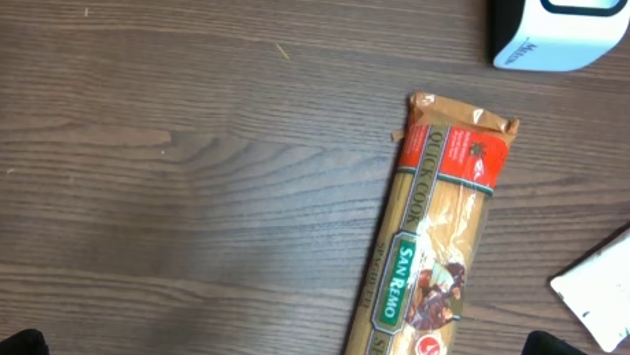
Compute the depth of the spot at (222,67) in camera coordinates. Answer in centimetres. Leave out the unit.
39.1
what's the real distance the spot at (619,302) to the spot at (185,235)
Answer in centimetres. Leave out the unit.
38.4
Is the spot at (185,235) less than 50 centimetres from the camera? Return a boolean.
true
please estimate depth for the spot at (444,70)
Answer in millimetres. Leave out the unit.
422
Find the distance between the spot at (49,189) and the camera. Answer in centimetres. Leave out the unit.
35.5
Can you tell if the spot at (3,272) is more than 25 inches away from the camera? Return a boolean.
false
